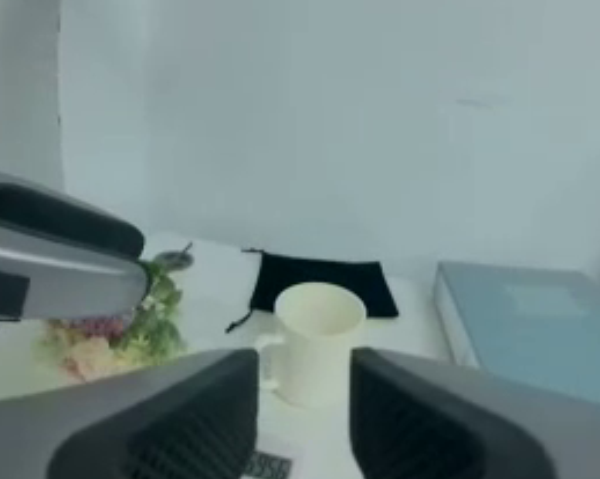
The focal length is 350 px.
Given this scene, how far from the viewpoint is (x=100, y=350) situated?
0.289 meters

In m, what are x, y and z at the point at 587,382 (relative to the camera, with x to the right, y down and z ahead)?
(0.271, 0.149, 0.277)

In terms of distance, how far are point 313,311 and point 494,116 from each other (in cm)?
40.2

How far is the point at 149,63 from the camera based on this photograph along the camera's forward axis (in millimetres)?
562

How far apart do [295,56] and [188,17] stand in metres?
0.213

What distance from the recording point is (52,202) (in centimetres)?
18.8

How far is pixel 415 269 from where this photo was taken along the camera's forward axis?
59.6 centimetres

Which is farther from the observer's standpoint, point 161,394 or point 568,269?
point 568,269

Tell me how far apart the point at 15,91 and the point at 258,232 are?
48.6 centimetres

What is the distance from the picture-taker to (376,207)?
1.871 ft

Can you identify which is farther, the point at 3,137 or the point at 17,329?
the point at 3,137

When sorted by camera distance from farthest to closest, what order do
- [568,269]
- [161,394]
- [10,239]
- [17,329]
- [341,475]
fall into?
[568,269] → [17,329] → [341,475] → [10,239] → [161,394]

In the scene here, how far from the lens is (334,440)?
30.1 cm

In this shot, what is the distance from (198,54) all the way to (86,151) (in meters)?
0.252

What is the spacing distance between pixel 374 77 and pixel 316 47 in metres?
0.105

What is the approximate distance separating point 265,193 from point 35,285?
501 millimetres

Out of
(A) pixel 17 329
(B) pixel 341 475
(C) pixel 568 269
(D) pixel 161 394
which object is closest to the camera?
(D) pixel 161 394

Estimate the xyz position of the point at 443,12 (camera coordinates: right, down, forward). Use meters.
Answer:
(0.219, -0.332, 0.428)

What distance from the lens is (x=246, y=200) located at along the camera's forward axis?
2.042 feet

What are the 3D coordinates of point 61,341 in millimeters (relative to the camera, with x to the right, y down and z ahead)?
(-227, 106, 301)

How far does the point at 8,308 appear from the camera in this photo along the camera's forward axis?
118 millimetres

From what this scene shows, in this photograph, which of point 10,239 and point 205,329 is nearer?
point 10,239

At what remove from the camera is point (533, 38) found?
0.409 m
